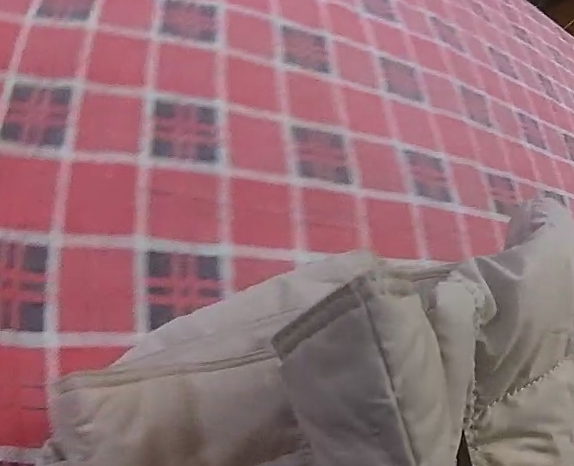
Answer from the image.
The beige quilted jacket seen at column 335, row 415 vs the red plaid sheet seen at column 122, row 126, which is nearer the lens?
=> The beige quilted jacket.
Along the viewing direction, how far away is the point at column 270, row 105?
=> Approximately 30.1 cm.
The red checked bedspread seen at column 106, row 72 and the point at column 300, row 24: which is further from the camera?
=> The point at column 300, row 24.
Tell me how far into the scene the point at column 183, row 218 sits, measured from the camera.
=> Approximately 24.4 cm.
50 cm — is the point at column 414, row 160 closer than that to the camera?
=> Yes.
Estimate how far from the lens the point at column 358, row 358 is.
=> Approximately 7.1 cm.
Range to the point at column 514, row 435?
=> Approximately 10.1 cm.
